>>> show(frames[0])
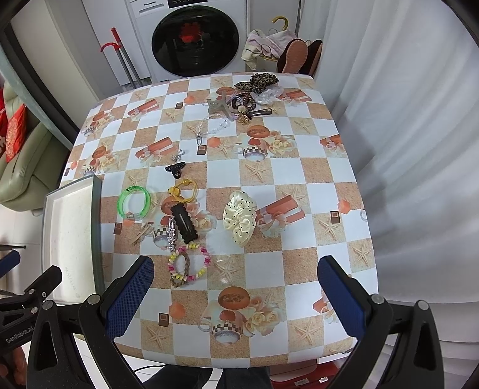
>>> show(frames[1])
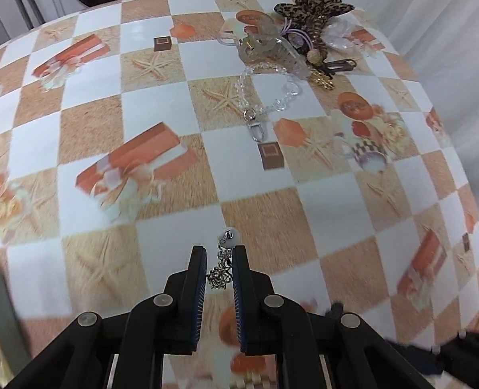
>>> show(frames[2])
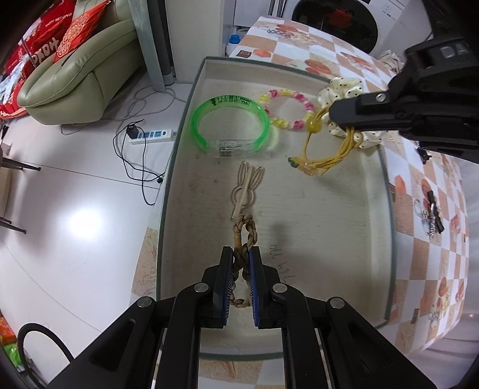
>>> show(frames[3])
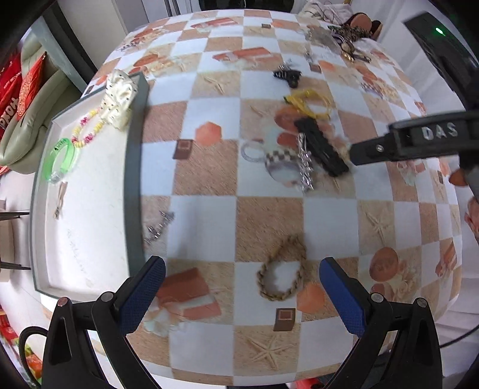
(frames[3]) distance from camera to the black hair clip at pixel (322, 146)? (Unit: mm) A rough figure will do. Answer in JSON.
{"answer_mm": 184}

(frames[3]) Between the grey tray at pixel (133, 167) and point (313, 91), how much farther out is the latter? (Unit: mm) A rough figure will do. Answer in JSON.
{"answer_mm": 34}

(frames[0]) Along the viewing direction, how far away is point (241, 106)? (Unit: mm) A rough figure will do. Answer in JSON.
{"answer_mm": 439}

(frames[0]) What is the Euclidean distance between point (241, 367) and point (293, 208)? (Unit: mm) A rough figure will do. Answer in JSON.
{"answer_mm": 308}

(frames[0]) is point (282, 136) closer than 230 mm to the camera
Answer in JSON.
{"answer": false}

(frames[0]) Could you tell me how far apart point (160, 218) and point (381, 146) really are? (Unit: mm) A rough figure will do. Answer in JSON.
{"answer_mm": 665}

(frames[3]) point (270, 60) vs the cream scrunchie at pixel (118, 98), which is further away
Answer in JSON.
{"answer": "point (270, 60)"}

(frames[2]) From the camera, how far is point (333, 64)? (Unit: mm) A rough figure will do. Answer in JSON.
{"answer_mm": 252}

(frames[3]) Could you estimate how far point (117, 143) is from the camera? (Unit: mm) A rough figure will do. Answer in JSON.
{"answer_mm": 187}

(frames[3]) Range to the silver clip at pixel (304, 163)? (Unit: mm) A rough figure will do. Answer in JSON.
{"answer_mm": 180}

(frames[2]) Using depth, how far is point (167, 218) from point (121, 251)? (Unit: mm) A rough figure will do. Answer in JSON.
{"answer_mm": 711}

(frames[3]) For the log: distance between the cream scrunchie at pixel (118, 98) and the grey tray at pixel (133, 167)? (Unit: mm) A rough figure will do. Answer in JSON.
{"answer_mm": 84}

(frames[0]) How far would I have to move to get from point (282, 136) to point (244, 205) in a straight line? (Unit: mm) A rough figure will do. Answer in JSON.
{"answer_mm": 210}

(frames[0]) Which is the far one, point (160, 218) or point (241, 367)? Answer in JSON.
{"answer": "point (160, 218)"}

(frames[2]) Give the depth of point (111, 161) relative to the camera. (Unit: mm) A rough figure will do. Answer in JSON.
{"answer_mm": 727}

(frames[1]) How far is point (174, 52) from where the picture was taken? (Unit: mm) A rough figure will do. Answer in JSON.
{"answer_mm": 230}

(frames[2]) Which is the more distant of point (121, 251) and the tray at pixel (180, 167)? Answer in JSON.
{"answer": "point (121, 251)"}

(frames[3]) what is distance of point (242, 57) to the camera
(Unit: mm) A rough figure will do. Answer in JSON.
{"answer_mm": 226}

